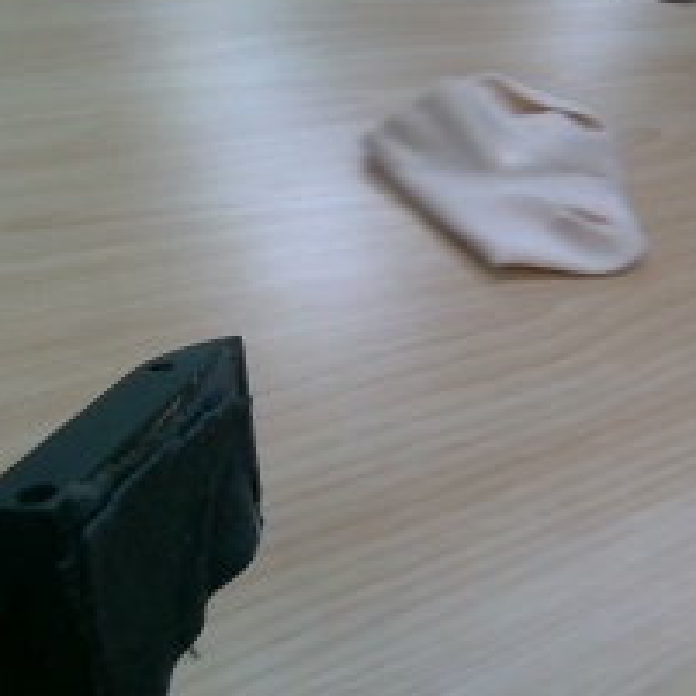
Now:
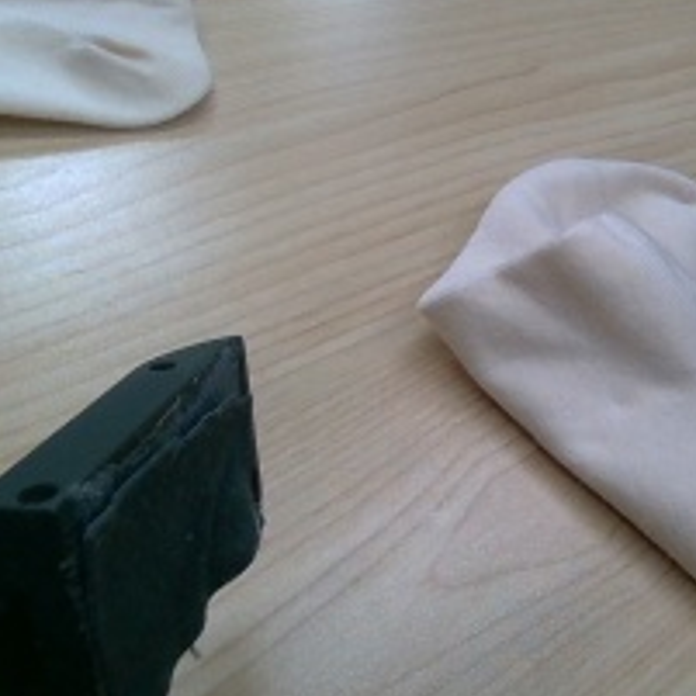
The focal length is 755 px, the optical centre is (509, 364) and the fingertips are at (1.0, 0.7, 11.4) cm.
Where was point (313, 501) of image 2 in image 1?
out of view
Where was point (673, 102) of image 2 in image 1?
out of view
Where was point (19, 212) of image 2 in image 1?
[540, 338]
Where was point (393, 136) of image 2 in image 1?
out of view
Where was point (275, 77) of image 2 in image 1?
[679, 233]
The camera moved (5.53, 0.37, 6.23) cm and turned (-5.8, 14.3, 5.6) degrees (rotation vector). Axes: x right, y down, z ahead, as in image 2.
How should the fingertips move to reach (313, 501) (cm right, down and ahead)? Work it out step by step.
Same point in image 1: out of view, so can't triangulate
Depth: about 13.0 cm
Right of the camera = (x - centre x) * depth / focal length = (313 - 509) * 13.0 / 755 = -3.4 cm
Down from the camera = (y - centre y) * depth / focal length = (501 - 364) * 13.0 / 755 = 2.4 cm
From the fingertips = (right, down, depth) - fingertips = (-3.4, 2.4, 13.0) - (1.0, 0.7, 11.4) = (-4.4, 1.7, 1.6) cm
Between the fingers? no
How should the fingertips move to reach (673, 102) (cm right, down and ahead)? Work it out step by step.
Same point in image 1: out of view, so can't triangulate
Depth: about 26.8 cm
Right of the camera = (x - centre x) * depth / focal length = (673 - 509) * 26.8 / 755 = 5.8 cm
Down from the camera = (y - centre y) * depth / focal length = (102 - 364) * 26.8 / 755 = -9.3 cm
From the fingertips = (right, down, depth) - fingertips = (5.8, -9.3, 26.8) - (1.0, 0.7, 11.4) = (4.8, -10.0, 15.4) cm
Between the fingers? no
